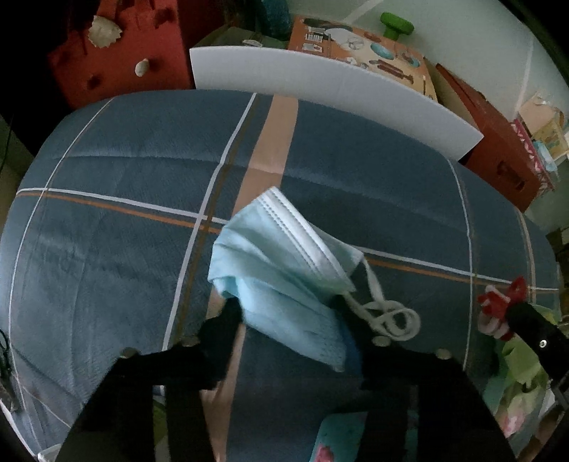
How far back from the lens is point [419, 232]? In meters, please. A rough figure will do. 0.15 m.
Of point [105, 241] and point [463, 196], which has the smaller depth? Point [105, 241].
For this image, is the camera closer to point [194, 117] or not, when compared with point [192, 225]? Return a boolean. False
Please identify which of point [360, 175] and point [171, 280] is nearest the camera. Point [171, 280].
What's the 3D distance point [194, 117] to point [419, 232]? In meters, please. A rough figure will do. 0.22 m.
